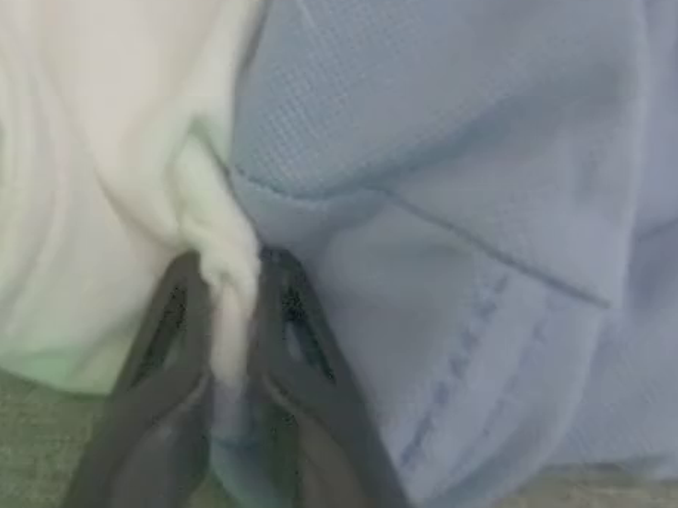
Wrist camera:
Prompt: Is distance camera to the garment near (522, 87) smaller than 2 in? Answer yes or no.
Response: No

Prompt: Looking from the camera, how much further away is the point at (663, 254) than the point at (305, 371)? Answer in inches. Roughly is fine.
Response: 1

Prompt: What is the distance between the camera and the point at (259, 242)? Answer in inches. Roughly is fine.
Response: 4

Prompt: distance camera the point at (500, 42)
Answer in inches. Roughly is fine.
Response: 4

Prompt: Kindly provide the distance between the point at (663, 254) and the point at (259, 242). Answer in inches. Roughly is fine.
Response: 2

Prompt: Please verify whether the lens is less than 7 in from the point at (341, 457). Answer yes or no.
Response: Yes

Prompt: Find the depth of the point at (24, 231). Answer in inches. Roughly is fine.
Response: 3

